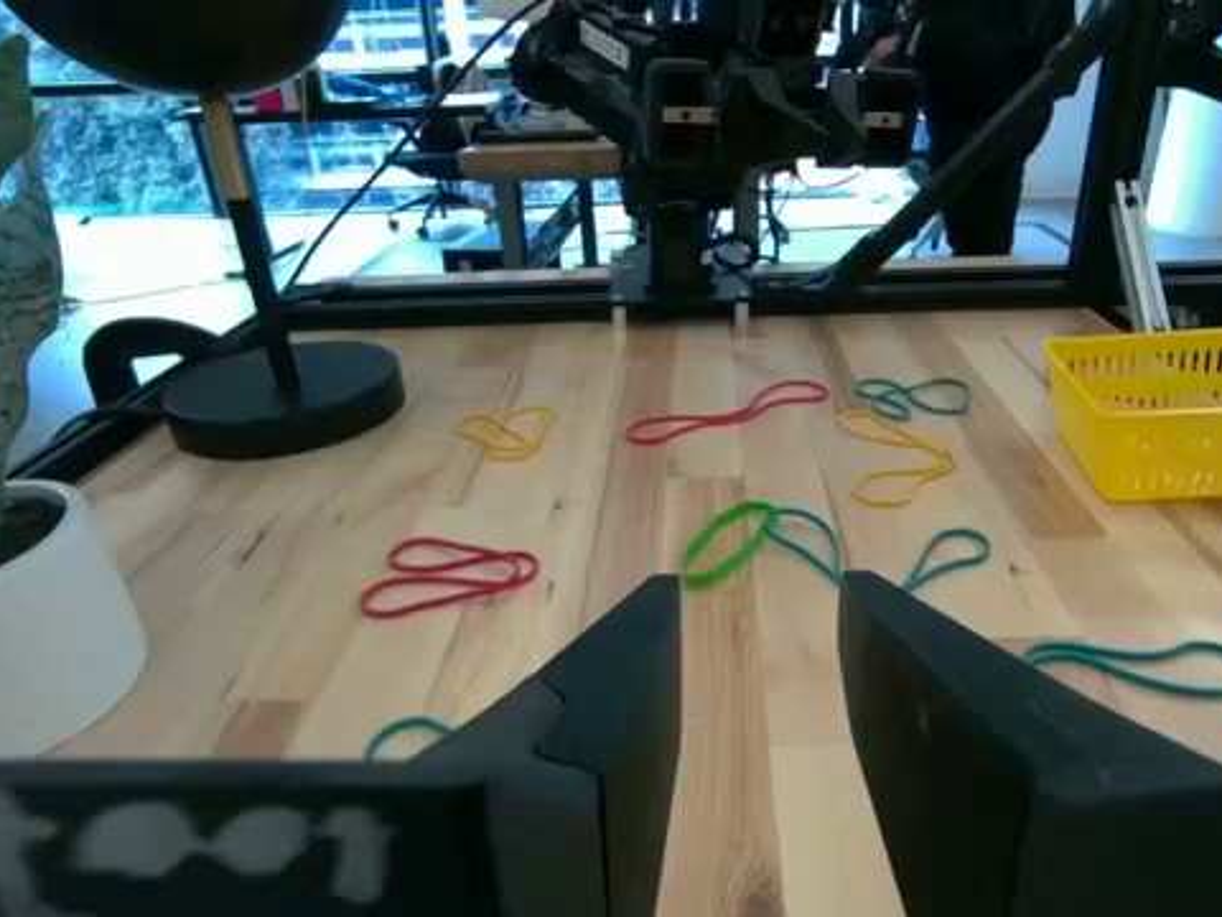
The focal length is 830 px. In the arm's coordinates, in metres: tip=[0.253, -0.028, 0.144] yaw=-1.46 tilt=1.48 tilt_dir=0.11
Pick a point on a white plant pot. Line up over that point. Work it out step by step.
White plant pot: at (6, 653)
Where the gripper would land: below the image
Error right in the image: about -0.252 m
Error up in the image: about 0.140 m
Image right, in the arm's axes = (cos(yaw), sin(yaw)) = (cos(-1.46), sin(-1.46)) = (0.111, -0.994)
Image up, in the arm's axes = (-sin(yaw), cos(yaw)) = (0.994, 0.111)
Move = error right * image right + error up * image up = -0.252 * (0.111, -0.994) + 0.140 * (0.994, 0.111) = (0.111, 0.266) m
New position = tip + move = (0.253, -0.028) + (0.111, 0.266) = (0.364, 0.238) m
Distance to move = sqrt(0.111^2 + 0.266^2) = 0.288 m
Lined up before moving (within 0.02 m)? 0.288 >= 0.02, so no
